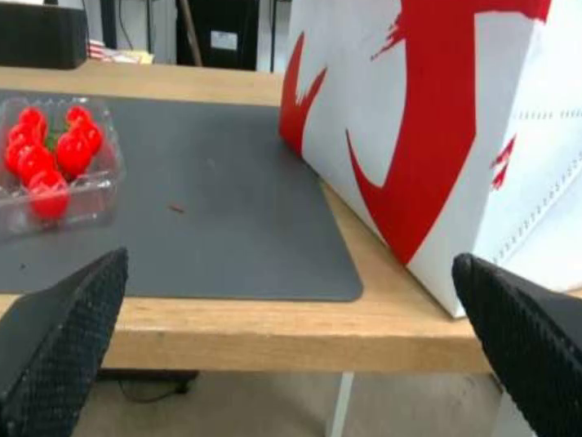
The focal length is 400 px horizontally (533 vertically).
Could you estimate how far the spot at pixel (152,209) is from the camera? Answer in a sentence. The spot at pixel (152,209) has a depth from the camera of 330 mm.
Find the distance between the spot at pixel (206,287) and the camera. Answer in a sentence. The distance between the lens and the spot at pixel (206,287) is 257 mm.
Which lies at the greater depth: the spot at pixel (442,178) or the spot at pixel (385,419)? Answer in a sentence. Of the spot at pixel (442,178) and the spot at pixel (385,419), the more remote from the camera is the spot at pixel (385,419).
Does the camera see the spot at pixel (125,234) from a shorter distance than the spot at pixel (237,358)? No.
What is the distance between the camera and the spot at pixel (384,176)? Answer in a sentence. In camera coordinates, the spot at pixel (384,176) has a depth of 301 mm.
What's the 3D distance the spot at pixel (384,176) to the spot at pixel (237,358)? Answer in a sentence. The distance of the spot at pixel (384,176) from the spot at pixel (237,358) is about 149 mm.
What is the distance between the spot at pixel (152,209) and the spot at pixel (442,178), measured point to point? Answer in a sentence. distance from the spot at pixel (152,209) to the spot at pixel (442,178) is roughly 226 mm
